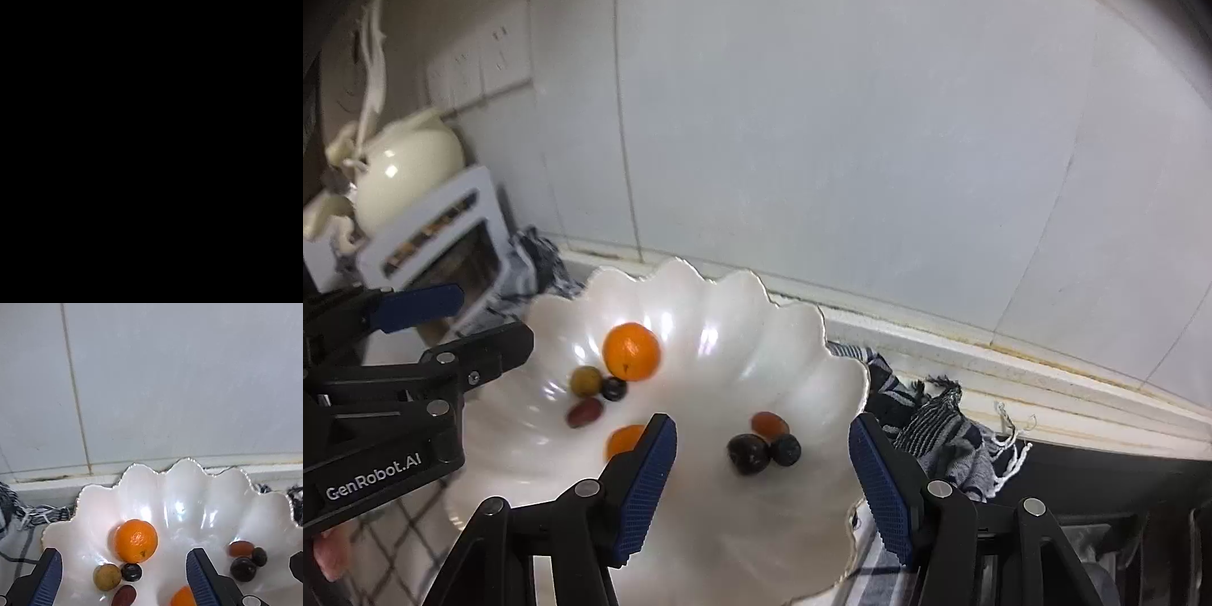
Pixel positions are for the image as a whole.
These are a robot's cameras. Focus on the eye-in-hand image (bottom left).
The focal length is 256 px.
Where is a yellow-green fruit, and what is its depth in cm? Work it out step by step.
Pixel: (107, 577)
Opposite edges: (93, 577), (121, 577)
Size in pixels = 121 − 93 = 28 px
Physical size ≈ 2.8 cm
Depth = focal length × physical size ÷ size in pixels = 256 × 2.8 ÷ 28 = 25.6 cm
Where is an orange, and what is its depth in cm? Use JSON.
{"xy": [135, 540], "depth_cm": 25.0}
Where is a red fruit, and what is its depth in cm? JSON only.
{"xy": [123, 599], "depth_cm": 22.9}
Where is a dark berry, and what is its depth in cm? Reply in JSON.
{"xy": [131, 572], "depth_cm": 25.0}
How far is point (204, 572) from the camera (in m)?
0.095
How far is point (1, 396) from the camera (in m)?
0.239
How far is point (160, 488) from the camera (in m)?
0.293
